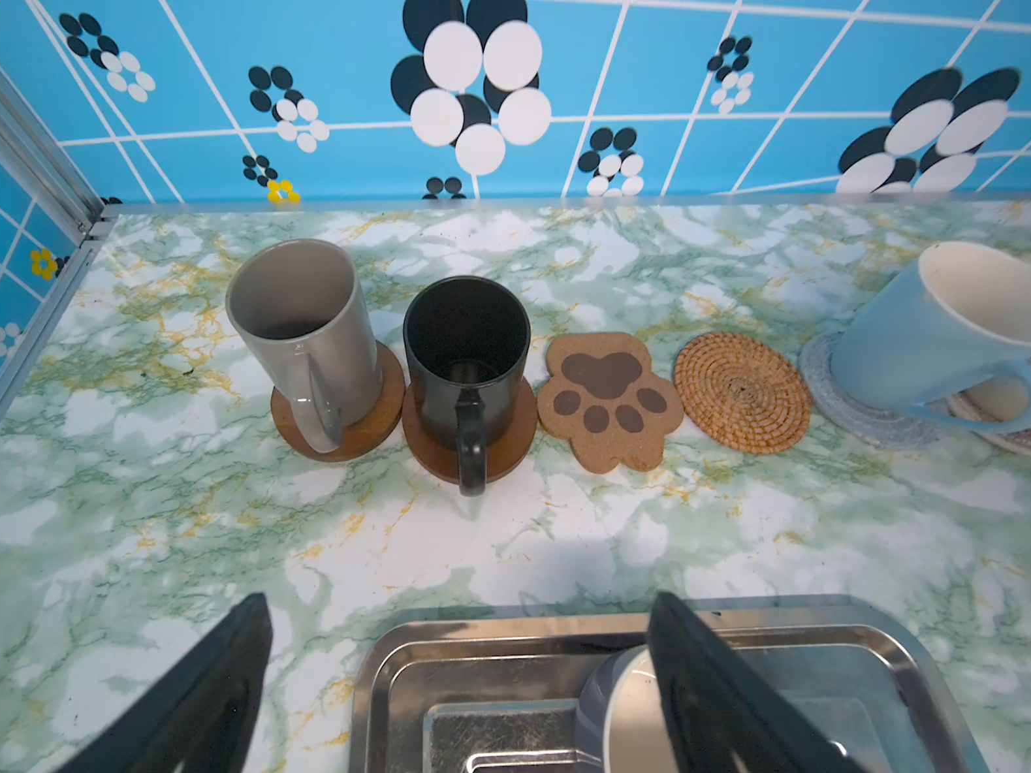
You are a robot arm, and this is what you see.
Measured side to side, is the tall grey cup @ column 296, row 305 larger than 10 centimeters?
[A] Yes
[B] No

B

Edge to edge, how wide is the brown cork paw-print coaster @ column 609, row 406?
[A] 12 centimeters
[B] 20 centimeters

A

Out of the round woven rattan coaster @ column 740, row 387 and the tall grey cup @ column 296, row 305, which one is the farther away?
[A] the round woven rattan coaster
[B] the tall grey cup

A

How far apart, point to point, are the round woven rattan coaster @ column 740, row 387 and the brown cork paw-print coaster @ column 609, row 406?
[A] 24 centimeters
[B] 5 centimeters
[C] 11 centimeters
[D] 2 centimeters

C

